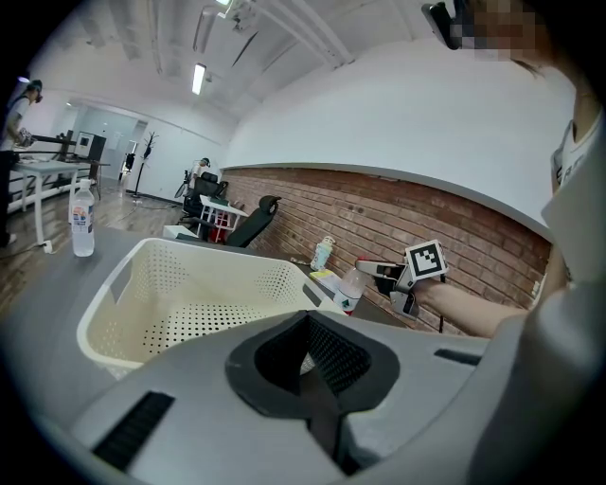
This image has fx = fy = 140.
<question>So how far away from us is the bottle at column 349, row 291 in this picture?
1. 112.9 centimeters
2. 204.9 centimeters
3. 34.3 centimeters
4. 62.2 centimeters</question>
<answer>3.</answer>
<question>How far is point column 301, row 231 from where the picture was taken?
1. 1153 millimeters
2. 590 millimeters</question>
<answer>1.</answer>
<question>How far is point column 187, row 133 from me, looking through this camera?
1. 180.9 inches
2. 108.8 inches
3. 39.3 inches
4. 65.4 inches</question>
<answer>2.</answer>
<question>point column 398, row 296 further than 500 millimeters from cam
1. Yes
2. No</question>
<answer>2.</answer>
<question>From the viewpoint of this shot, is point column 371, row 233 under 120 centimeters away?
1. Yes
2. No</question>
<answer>1.</answer>
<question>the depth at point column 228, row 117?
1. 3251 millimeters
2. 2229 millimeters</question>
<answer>1.</answer>
